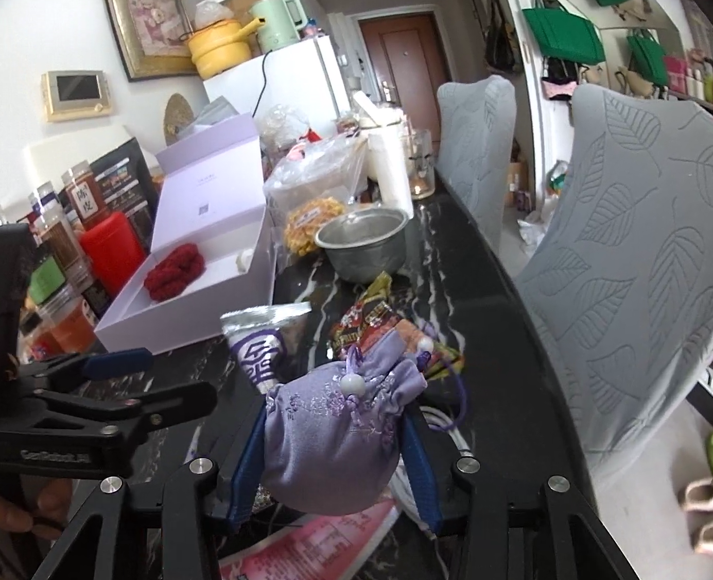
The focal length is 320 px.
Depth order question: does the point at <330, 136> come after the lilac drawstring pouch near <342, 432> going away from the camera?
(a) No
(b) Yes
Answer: b
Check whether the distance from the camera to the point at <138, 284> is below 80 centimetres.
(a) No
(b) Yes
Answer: b
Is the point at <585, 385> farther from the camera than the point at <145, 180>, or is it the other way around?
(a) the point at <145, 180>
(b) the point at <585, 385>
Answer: a
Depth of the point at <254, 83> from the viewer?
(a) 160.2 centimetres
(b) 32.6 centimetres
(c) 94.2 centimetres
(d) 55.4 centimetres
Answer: c
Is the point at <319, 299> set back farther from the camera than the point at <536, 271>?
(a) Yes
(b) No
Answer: b
